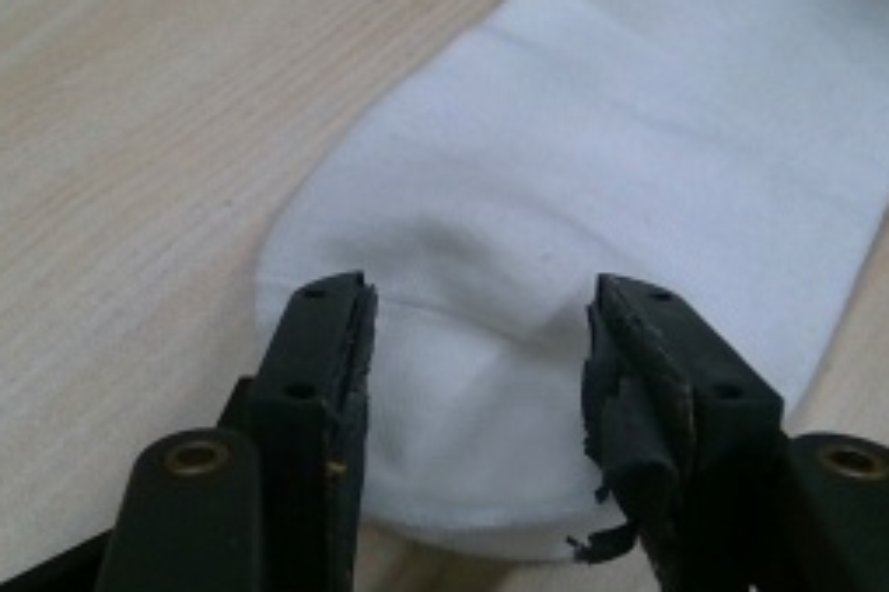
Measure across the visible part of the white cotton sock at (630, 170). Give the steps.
Physical size ≈ 8.7 cm
Edge pixels: (484, 26), (819, 355)
Size in pixels = √((819 - 484)² + (355 - 26)²) = 470 px
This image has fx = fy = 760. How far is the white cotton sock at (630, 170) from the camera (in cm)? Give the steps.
Depth = focal length · physical size / size in pixels = 760 · 8.7 / 470 = 14.1 cm
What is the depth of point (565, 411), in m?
0.102
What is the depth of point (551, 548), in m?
0.111
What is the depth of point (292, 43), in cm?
14.7
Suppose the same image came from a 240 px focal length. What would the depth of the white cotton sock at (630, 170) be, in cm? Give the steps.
Depth = focal length · physical size / size in pixels = 240 · 8.7 / 470 = 4.4 cm
